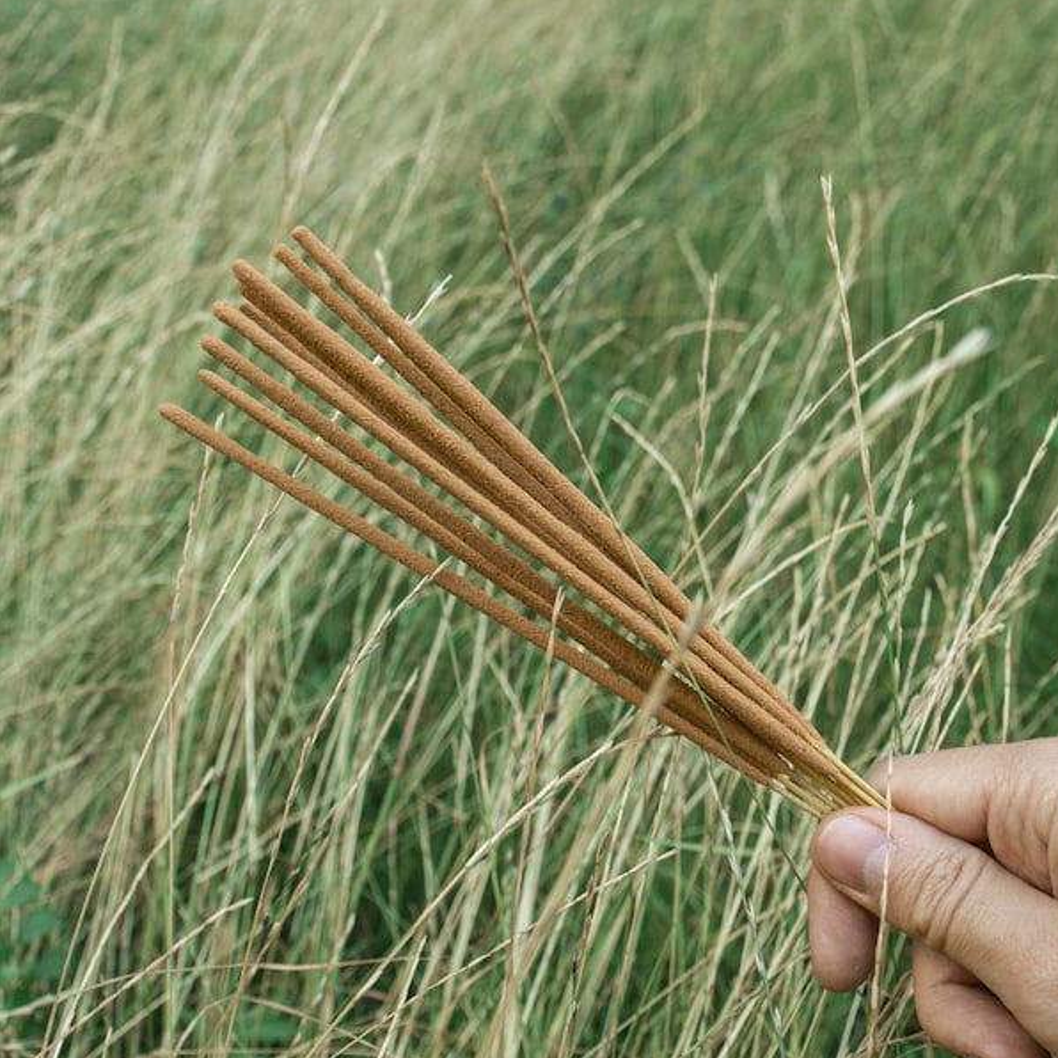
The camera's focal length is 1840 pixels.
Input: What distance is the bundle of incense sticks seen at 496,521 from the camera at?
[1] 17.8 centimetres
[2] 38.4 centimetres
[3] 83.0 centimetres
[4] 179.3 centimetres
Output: [2]
